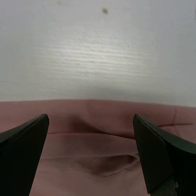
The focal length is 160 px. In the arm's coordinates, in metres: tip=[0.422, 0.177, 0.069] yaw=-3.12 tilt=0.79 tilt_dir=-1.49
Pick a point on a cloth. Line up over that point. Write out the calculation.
Cloth: pixel (101, 135)
Where the gripper would land: (94, 109)
Error right in the picture ≈ 0.008 m
Error up in the picture ≈ -0.031 m
Picture right, in the arm's axes = (cos(yaw), sin(yaw)) = (cos(-3.12), sin(-3.12)) = (-1.000, -0.022)
Picture up, in the arm's axes = (-sin(yaw), cos(yaw)) = (0.022, -1.000)
Move = error right · picture right + error up · picture up = 0.008 · (-1.000, -0.022) + (-0.031) · (0.022, -1.000) = (-0.009, 0.031) m
Goal = tip + move = (0.422, 0.177) + (-0.009, 0.031) = (0.413, 0.208) m
Distance to move = √((-0.009)² + 0.031²) = 0.032 m
Lined up before moving (within 0.02 m)? 0.032 ≥ 0.02, so no
